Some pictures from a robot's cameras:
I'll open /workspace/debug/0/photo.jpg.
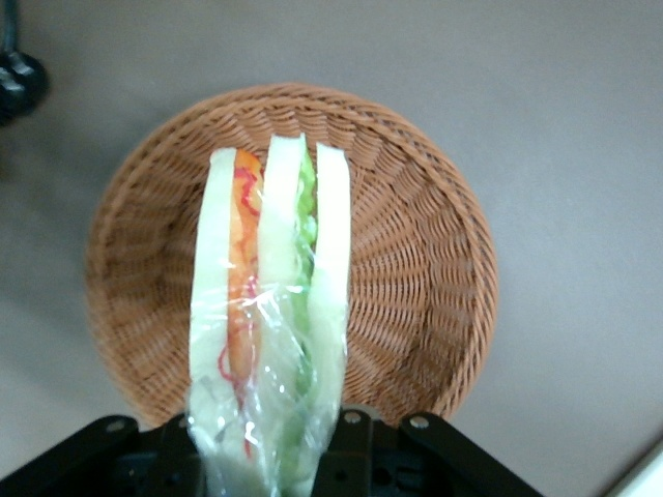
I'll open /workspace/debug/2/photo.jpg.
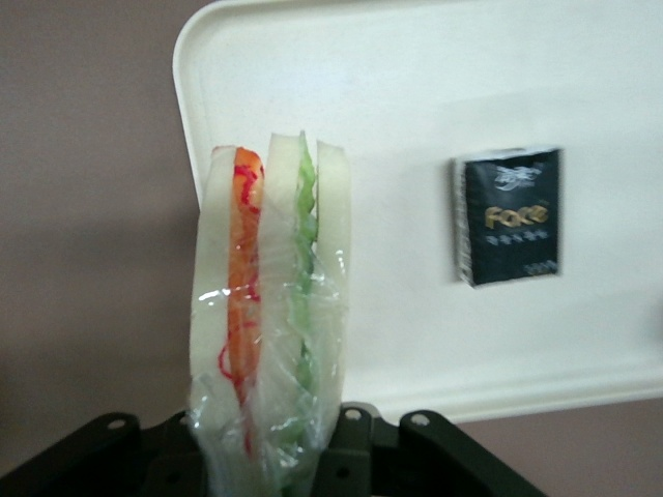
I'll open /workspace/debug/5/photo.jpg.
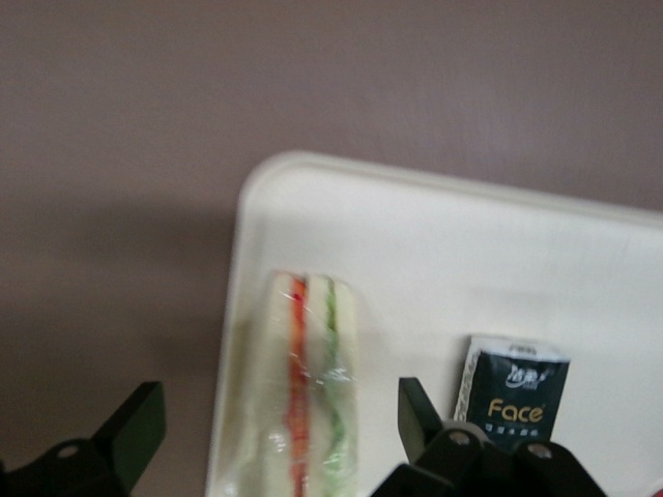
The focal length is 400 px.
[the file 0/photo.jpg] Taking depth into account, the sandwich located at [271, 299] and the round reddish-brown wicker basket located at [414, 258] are twenty-one centimetres apart.
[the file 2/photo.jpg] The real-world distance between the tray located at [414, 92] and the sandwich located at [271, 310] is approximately sixteen centimetres.
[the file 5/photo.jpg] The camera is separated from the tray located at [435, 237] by twenty-four centimetres.
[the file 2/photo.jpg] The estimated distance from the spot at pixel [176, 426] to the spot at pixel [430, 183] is nineteen centimetres.
